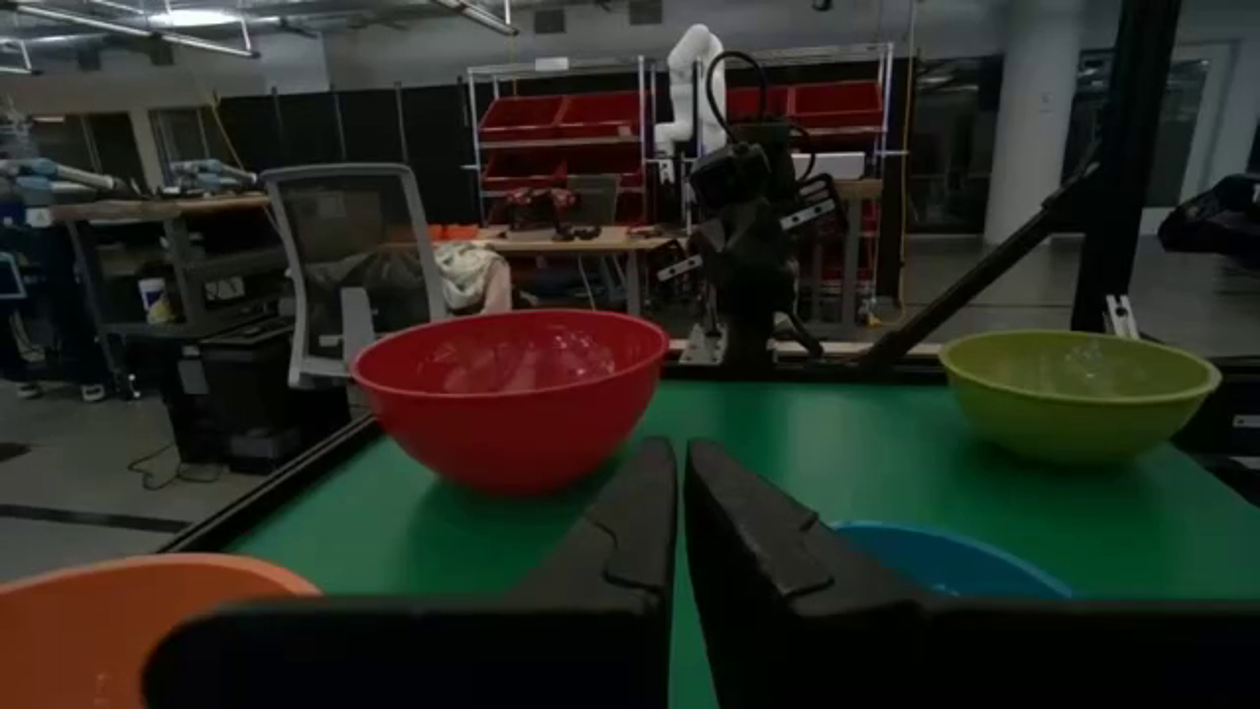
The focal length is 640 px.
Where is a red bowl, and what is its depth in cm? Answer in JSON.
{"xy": [554, 392], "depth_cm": 42.2}
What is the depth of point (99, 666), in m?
0.28
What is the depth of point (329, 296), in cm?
197.1
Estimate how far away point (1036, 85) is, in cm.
443.1
